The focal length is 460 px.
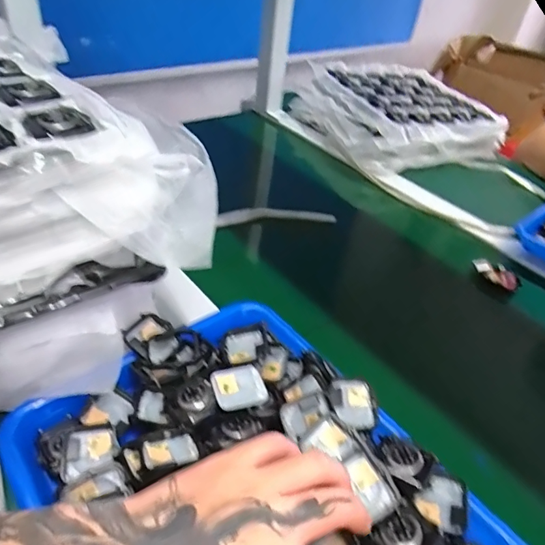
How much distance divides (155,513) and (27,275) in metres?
0.177

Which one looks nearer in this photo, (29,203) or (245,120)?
(29,203)

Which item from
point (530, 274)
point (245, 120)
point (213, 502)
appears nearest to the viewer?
point (213, 502)

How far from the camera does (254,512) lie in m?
0.219

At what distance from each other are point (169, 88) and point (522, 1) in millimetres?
1656

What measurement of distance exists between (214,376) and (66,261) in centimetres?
13.7

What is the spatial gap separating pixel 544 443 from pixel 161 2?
129.5 cm

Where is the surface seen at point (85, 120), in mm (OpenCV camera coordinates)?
(-128, -104, 317)

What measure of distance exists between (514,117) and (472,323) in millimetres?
1066

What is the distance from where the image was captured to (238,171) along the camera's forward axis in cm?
91.6

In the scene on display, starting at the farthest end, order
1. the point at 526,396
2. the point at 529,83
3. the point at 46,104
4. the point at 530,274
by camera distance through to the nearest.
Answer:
the point at 529,83
the point at 526,396
the point at 530,274
the point at 46,104

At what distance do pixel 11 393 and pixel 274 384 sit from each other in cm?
20.2

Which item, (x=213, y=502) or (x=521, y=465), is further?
(x=521, y=465)

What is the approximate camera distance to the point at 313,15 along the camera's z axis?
1.644 meters

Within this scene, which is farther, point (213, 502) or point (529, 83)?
point (529, 83)

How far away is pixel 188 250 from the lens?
1.081 ft

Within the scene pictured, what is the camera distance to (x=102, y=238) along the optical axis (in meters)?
0.313

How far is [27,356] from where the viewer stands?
0.346 meters

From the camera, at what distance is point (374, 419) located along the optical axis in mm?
366

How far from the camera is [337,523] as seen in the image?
235 mm

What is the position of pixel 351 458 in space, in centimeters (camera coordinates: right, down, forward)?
(5.5, 12.9, 32.0)

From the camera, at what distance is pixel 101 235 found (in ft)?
1.023

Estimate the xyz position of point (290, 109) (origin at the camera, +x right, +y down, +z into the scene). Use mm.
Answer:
(35, -319, 908)
